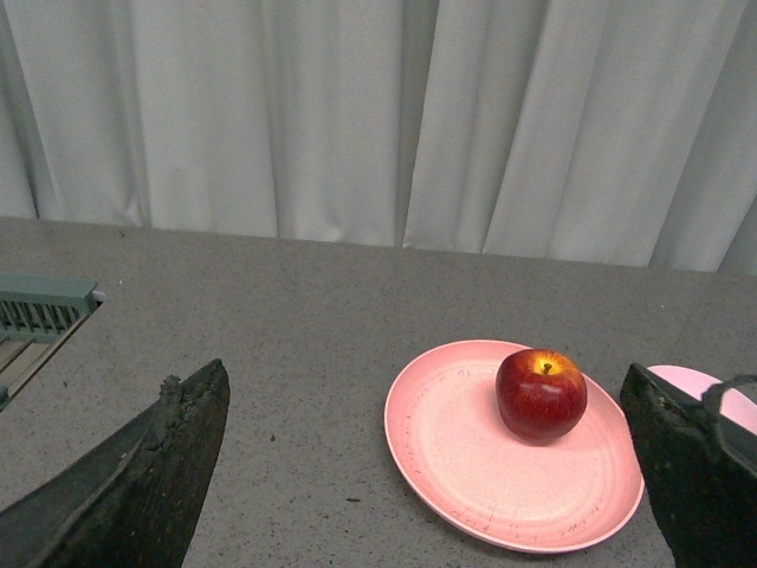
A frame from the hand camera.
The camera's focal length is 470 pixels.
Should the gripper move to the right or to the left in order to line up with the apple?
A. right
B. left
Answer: A
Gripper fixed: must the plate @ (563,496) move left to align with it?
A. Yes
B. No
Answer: A
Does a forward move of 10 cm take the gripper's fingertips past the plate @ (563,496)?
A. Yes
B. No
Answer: B
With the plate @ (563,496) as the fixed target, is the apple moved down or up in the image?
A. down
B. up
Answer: A
